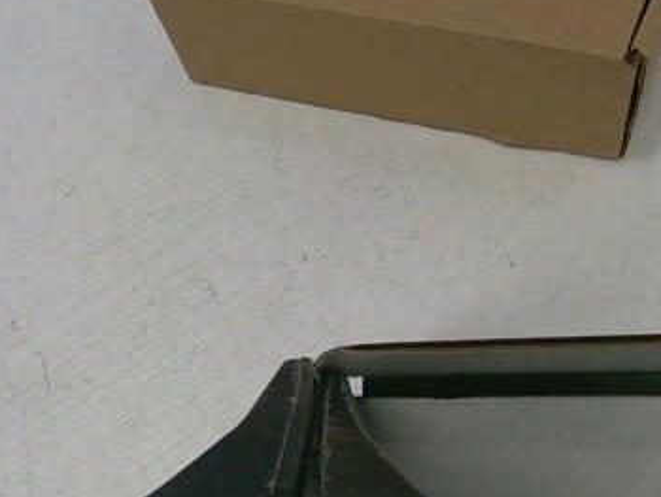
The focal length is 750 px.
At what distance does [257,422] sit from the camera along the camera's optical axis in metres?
0.11

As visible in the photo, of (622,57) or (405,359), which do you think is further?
(622,57)

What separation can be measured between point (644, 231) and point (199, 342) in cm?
15.5

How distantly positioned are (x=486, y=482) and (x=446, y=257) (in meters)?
0.12

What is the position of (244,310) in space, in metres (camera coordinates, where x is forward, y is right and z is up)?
(0.262, -0.030, -0.022)

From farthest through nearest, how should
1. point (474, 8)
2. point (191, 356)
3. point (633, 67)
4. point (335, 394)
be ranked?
point (191, 356)
point (474, 8)
point (633, 67)
point (335, 394)

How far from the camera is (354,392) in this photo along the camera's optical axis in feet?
0.48

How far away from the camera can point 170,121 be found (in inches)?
12.32

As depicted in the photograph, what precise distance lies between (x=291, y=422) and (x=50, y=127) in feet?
0.85

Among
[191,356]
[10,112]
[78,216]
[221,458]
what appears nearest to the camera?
[221,458]

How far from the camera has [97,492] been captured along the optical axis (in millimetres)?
242

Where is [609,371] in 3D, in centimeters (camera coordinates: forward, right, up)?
(13.4, 5.1, -2.2)

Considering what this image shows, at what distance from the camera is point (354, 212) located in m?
0.27

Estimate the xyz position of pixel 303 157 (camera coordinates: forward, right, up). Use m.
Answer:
(0.288, -0.010, 0.034)

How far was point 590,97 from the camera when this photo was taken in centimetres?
23.2

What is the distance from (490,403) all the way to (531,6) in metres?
0.14

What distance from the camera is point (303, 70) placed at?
283 millimetres

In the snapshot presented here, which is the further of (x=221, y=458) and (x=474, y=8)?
(x=474, y=8)

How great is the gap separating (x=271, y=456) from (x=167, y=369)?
171mm

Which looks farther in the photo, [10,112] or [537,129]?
[10,112]

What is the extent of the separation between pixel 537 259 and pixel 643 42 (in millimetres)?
73

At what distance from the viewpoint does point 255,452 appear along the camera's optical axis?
0.10 m

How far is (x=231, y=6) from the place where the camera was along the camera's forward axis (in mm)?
271
